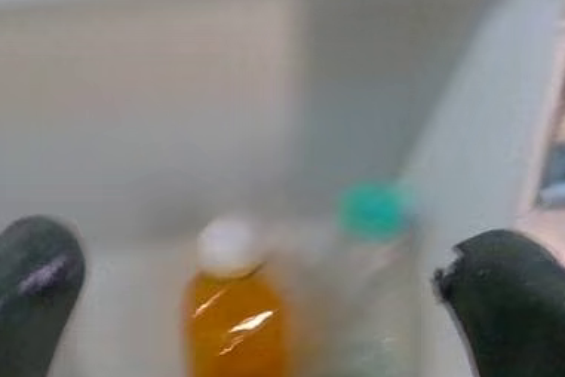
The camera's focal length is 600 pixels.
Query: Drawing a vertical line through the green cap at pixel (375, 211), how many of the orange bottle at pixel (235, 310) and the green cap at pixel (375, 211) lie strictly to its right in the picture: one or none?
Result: none
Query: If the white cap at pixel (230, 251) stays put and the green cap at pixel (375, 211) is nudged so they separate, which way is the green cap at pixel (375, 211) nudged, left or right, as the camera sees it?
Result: right
